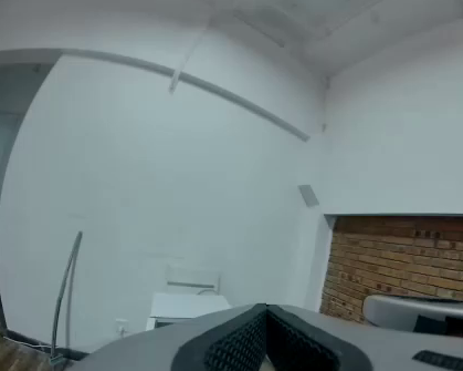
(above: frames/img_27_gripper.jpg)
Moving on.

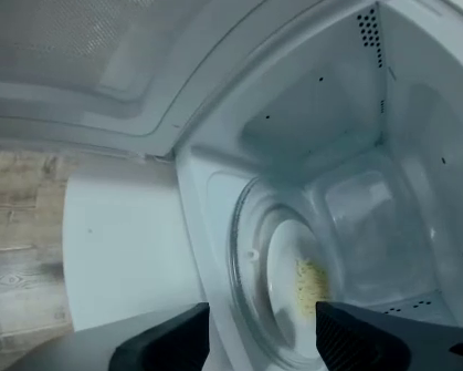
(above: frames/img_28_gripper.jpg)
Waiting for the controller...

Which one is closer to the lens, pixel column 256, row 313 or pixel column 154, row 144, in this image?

Pixel column 256, row 313

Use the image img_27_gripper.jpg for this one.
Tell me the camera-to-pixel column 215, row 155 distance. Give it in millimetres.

1173 millimeters

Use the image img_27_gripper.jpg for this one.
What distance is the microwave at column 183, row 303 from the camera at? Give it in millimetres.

756 millimeters

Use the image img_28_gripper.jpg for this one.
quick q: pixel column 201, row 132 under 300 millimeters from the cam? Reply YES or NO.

YES

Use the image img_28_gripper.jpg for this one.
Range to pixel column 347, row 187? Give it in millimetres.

282 millimeters

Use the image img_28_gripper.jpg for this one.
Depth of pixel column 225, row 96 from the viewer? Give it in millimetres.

120 millimeters

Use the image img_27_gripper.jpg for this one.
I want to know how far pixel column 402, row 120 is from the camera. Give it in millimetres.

859 millimeters

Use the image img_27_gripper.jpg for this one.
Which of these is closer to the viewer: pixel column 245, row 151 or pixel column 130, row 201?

Pixel column 130, row 201

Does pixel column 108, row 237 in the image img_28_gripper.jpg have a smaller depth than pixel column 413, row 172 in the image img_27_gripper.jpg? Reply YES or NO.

YES

